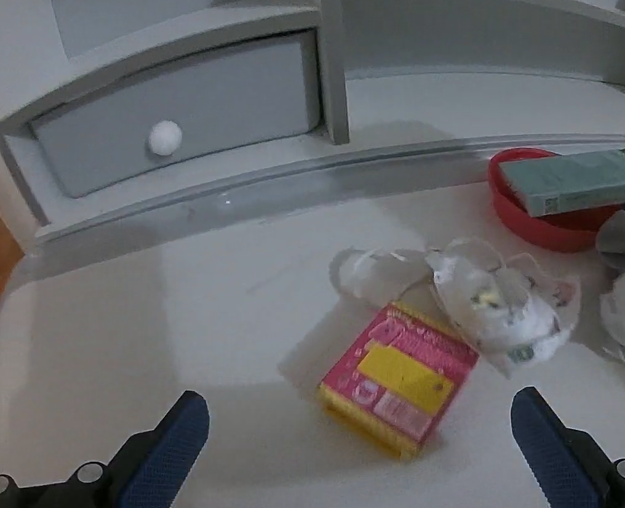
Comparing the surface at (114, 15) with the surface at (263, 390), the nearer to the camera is the surface at (263, 390).
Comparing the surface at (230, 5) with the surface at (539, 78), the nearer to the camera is the surface at (230, 5).
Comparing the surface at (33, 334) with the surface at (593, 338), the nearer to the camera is the surface at (593, 338).
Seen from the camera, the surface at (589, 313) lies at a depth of 15.0 centimetres.
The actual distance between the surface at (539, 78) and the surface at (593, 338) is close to 38.9 centimetres.
